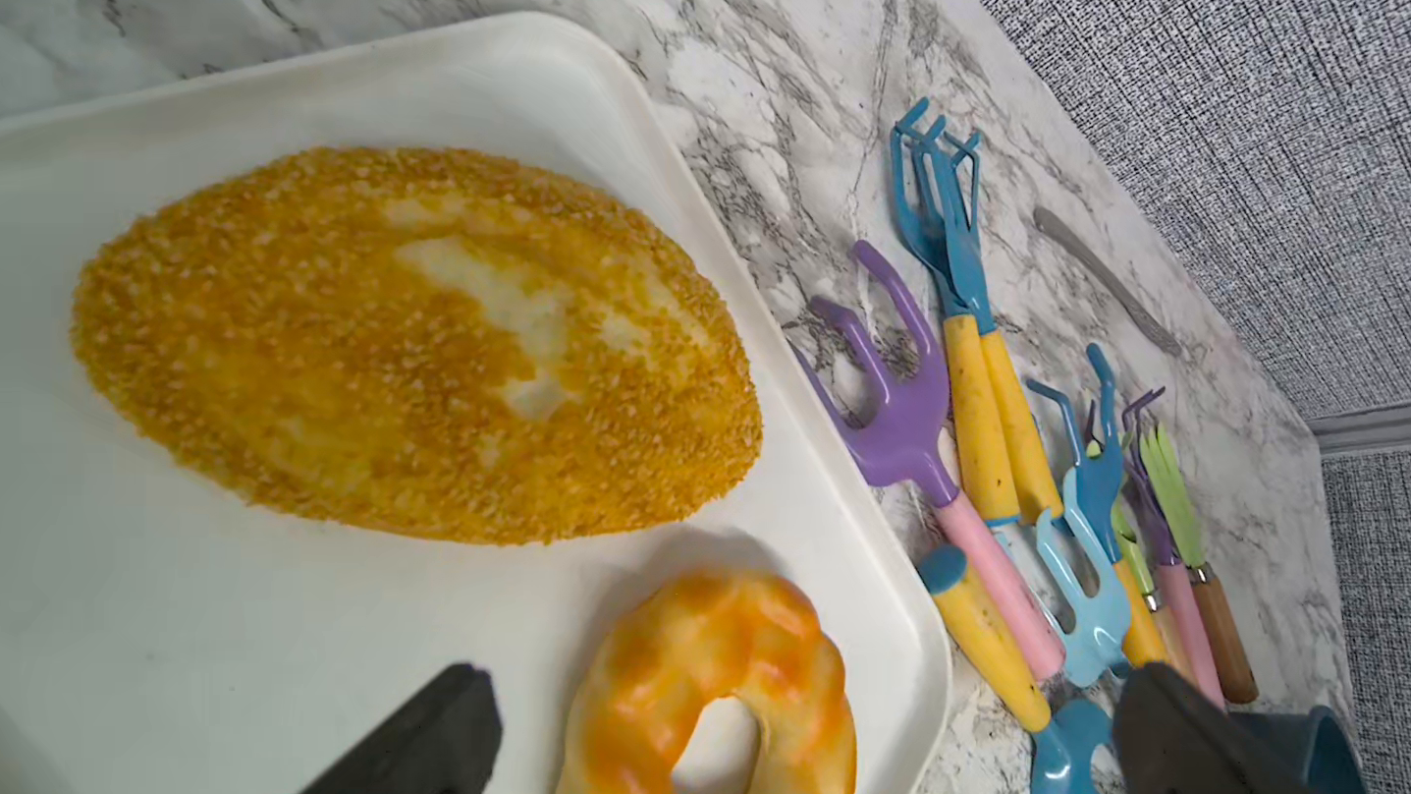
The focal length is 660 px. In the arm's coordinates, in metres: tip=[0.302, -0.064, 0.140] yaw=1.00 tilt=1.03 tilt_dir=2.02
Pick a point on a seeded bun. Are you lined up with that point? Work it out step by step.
Seeded bun: pixel (412, 341)
Where the gripper would land if lowered vertically: (498, 636)
Offset right in the picture ≈ -0.043 m
Offset up in the picture ≈ 0.060 m
Picture right, in the arm's axes = (cos(yaw), sin(yaw)) = (cos(1.00), sin(1.00)) = (0.540, 0.841)
Picture up, in the arm's axes = (-sin(yaw), cos(yaw)) = (-0.841, 0.540)
Move = offset right · picture right + offset up · picture up = -0.043 · (0.540, 0.841) + 0.060 · (-0.841, 0.540) = (-0.074, -0.004) m
Goal = tip + move = (0.302, -0.064) + (-0.074, -0.004) = (0.228, -0.068) m
Distance to move = √((-0.074)² + (-0.004)²) = 0.074 m
Lined up (within 0.02 m)? 0.074 ≥ 0.02, so no
